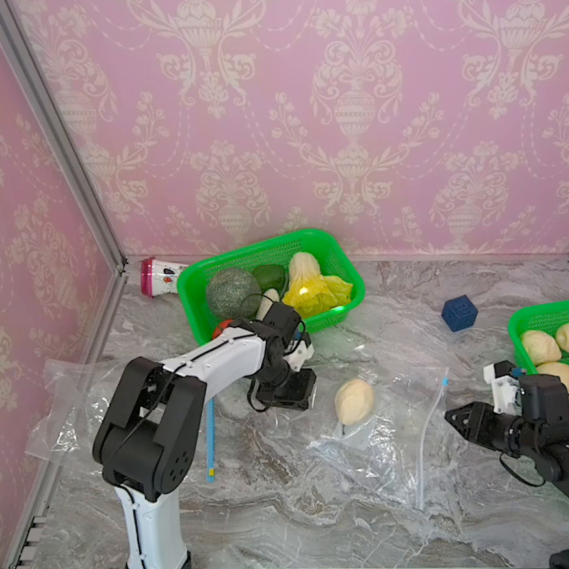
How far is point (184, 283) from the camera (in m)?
1.050
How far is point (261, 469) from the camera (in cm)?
89.1
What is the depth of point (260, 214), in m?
1.153
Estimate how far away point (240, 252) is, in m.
1.110
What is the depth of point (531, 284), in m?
1.179
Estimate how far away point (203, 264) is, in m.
1.085
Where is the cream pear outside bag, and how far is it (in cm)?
(542, 349), 98.5 cm
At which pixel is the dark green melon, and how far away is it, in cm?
(233, 293), 101.5 cm
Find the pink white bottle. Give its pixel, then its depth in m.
(158, 277), 1.094 m
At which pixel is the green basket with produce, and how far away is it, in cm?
(306, 272), 108.4 cm
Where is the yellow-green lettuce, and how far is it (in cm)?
(312, 297), 102.2 cm
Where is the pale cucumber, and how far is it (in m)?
(266, 304), 1.075 m
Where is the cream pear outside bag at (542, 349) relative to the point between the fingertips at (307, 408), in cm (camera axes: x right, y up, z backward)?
47.7, 11.0, -4.7
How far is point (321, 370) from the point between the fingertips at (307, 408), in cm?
10.7
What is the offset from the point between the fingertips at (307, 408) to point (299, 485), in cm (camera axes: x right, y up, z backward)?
-1.3, -12.5, 6.5
